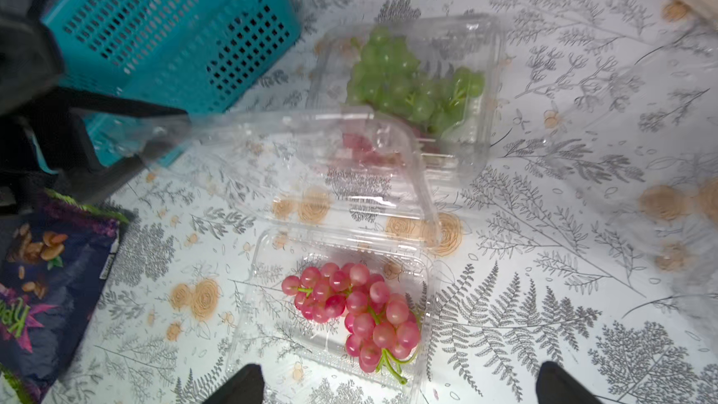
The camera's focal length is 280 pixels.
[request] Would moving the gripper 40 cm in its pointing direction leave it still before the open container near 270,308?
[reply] no
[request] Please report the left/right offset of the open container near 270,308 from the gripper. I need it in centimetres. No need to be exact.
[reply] 14 cm to the left, more or less.
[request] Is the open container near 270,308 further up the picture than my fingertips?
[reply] Yes.
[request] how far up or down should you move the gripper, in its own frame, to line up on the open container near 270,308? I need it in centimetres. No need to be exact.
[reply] You'd move 13 cm down.
